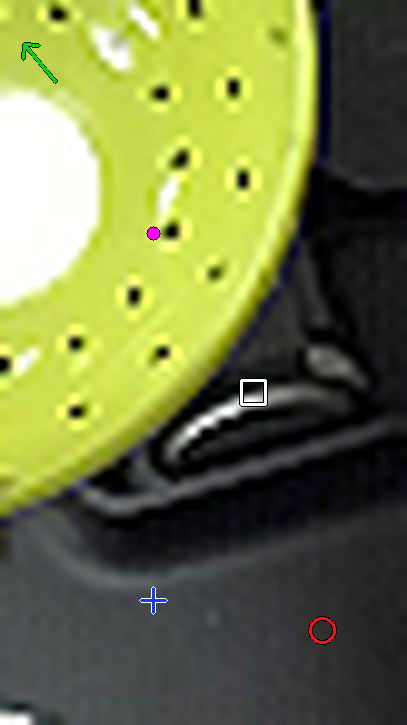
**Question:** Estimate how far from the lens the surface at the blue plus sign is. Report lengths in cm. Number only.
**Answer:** 46.1

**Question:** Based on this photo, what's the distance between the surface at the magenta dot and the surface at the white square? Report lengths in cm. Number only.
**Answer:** 28.8

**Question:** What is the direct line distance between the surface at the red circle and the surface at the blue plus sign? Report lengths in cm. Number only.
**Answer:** 8.8

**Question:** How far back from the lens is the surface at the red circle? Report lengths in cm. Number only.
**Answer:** 44.9

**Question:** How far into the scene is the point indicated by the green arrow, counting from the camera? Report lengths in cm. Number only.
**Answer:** 15.6

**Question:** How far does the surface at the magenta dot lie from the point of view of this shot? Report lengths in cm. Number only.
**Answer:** 14.5

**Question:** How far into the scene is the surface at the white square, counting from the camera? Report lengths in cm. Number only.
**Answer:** 42.9

